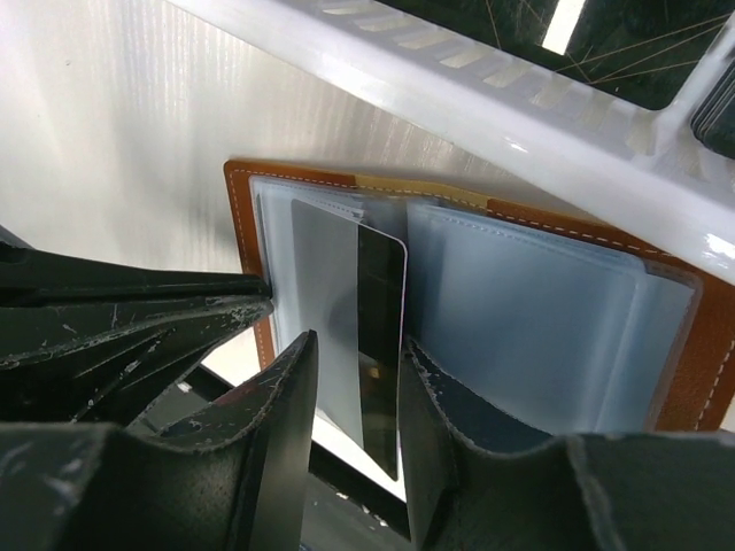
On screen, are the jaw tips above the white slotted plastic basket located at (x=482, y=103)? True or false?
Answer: False.
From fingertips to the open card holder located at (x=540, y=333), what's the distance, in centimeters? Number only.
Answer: 6.0
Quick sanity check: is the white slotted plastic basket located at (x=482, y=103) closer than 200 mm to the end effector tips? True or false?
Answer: True.
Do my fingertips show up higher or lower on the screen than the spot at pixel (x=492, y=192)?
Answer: Lower.
